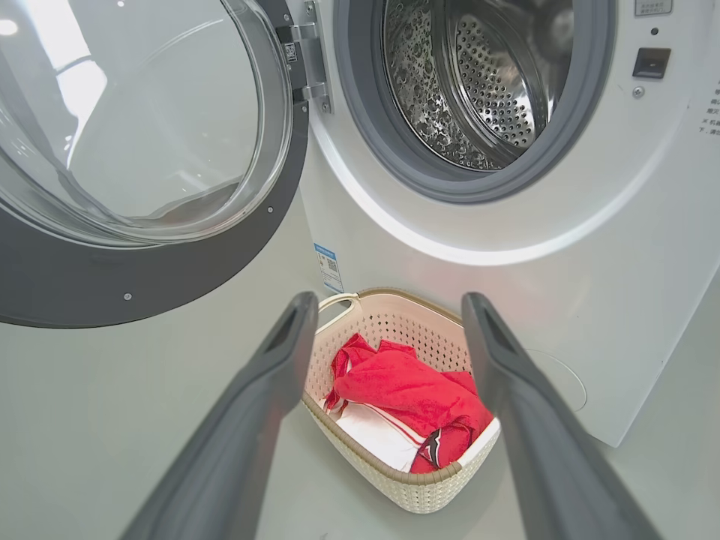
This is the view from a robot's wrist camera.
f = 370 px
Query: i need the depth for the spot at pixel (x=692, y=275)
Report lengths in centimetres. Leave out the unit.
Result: 30.9
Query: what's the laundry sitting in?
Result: The laundry is in a cream plastic basket on the floor.
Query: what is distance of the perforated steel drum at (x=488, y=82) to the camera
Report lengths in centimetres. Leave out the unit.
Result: 41.9
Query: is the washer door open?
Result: Yes, the round door is swung open to the left.
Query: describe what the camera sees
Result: A gripper's two grey fingers reach toward a cream basket of red and white clothes on the floor in front of a white front-loading machine with a round glass door.
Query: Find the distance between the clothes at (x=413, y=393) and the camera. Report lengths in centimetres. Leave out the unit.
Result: 46.8
